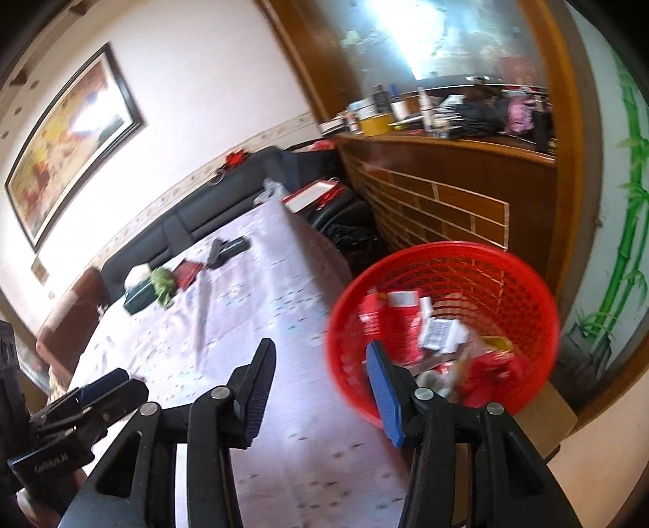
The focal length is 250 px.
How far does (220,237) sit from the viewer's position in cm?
70.4

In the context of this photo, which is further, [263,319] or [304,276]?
[304,276]

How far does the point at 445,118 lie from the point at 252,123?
155.8 cm

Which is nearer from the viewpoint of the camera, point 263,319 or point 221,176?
point 263,319

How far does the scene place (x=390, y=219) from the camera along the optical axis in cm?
88.5

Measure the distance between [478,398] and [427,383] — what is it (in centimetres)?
5.3

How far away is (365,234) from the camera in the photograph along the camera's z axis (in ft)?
3.51

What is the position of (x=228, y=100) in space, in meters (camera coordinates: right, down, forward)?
(-0.643, -1.263, 1.329)

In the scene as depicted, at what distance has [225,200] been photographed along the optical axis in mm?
1477

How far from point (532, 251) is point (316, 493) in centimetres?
50.2

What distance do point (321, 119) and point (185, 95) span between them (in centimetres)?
101.9

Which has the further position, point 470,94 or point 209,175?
point 209,175

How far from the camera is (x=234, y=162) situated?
1.50 m

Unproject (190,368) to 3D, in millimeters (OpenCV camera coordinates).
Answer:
(-193, 131, 319)

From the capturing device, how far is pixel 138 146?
1294 mm

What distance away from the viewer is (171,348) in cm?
38.0

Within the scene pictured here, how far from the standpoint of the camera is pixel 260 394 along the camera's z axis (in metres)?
0.09

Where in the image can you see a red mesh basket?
(479, 267)
